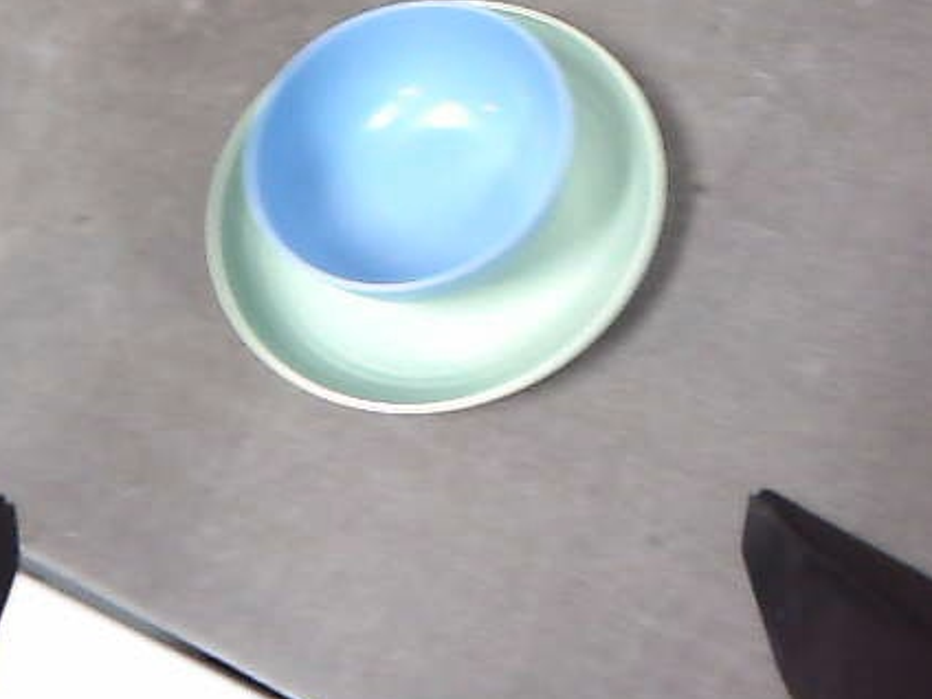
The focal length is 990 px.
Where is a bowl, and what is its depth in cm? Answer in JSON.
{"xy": [409, 148], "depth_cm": 46.2}
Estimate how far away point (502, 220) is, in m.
0.43
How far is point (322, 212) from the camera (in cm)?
44.3
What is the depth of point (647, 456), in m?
0.38
